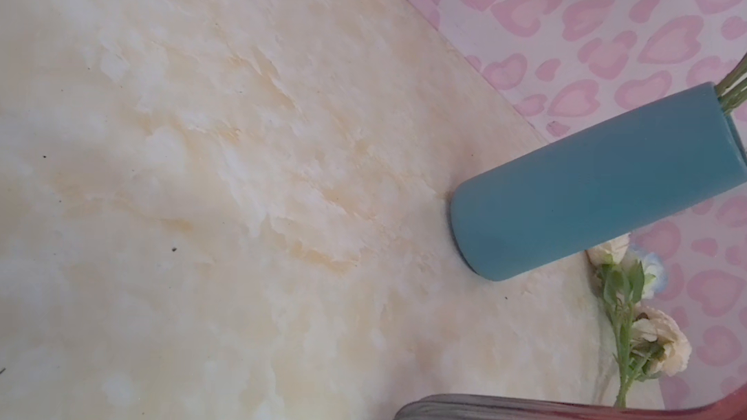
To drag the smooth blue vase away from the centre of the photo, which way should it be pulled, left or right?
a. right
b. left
a.
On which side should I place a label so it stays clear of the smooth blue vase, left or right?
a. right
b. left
b.
